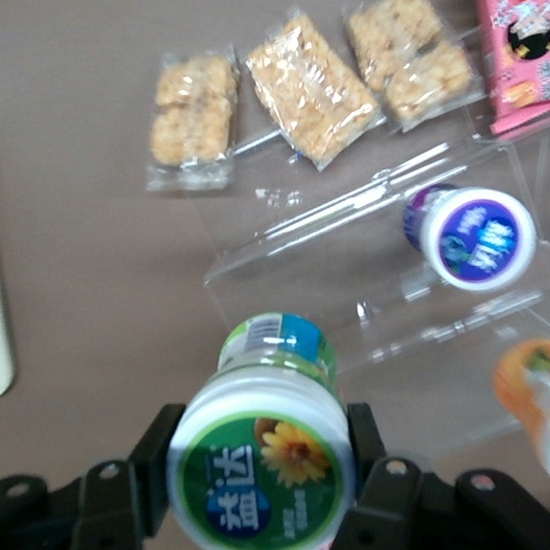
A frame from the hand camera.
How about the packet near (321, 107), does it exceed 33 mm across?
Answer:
Yes
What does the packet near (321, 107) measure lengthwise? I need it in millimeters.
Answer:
108
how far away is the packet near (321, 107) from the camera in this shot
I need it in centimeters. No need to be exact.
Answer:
36
